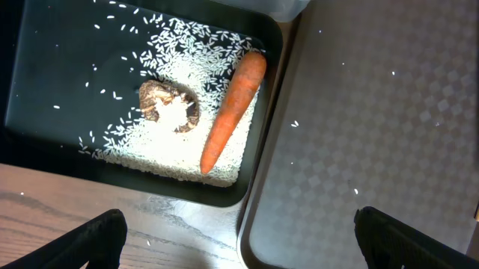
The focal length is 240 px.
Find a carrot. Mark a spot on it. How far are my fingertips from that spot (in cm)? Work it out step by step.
Where the fingertips would meet: at (238, 220), depth ≈ 9.5 cm
Carrot: at (250, 71), depth ≈ 23.1 cm
Ahead = object depth − fingertip depth = 23.1 − 9.5 = 13.6 cm
Right of the fingertips ≈ 0.9 cm
Down from the fingertips ≈ -9.4 cm
Total distance = √(ahead² + right² + down²) = √(13.6² + 0.9² + (-9.4)²) = 16.6 cm
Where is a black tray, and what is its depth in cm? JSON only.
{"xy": [32, 150], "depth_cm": 25.2}
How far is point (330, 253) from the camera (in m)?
0.29
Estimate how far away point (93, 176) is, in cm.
24.0
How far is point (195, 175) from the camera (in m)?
0.27
